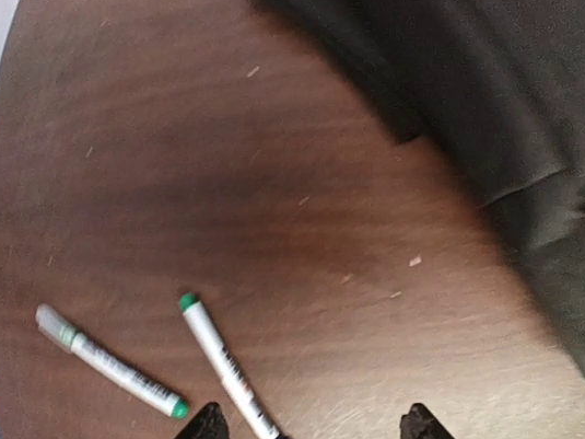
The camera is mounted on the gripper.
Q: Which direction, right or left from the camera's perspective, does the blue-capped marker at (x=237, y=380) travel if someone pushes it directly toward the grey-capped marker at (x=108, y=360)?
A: Left.
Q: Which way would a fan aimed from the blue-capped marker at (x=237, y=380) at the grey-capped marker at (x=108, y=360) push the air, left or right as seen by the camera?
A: Left.
